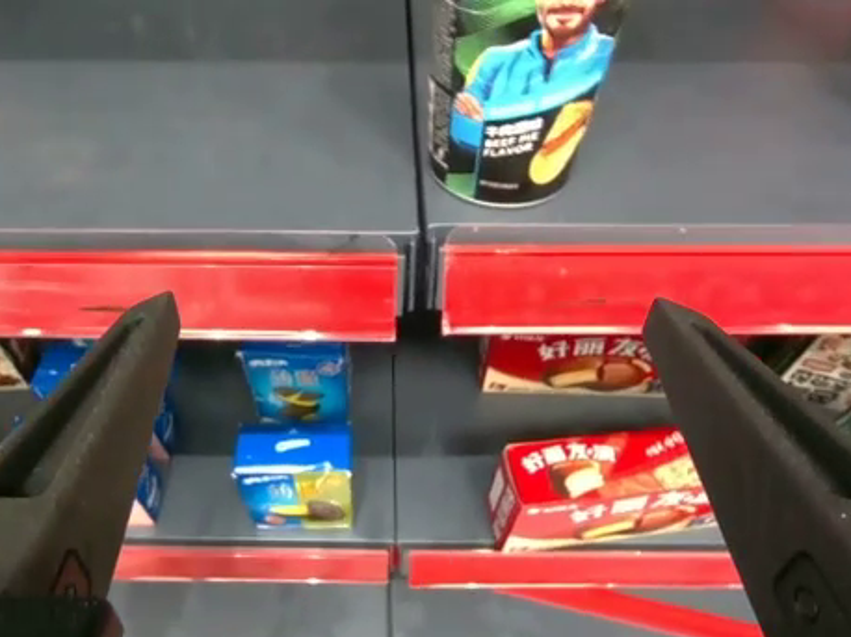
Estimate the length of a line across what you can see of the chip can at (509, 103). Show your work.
Real span ≈ 6.5 cm
Edges: (430, 103), (593, 103)
Span in the image = 593 − 430 = 163 px
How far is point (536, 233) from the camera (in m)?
0.269
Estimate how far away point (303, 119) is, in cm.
31.3
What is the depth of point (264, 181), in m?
0.285
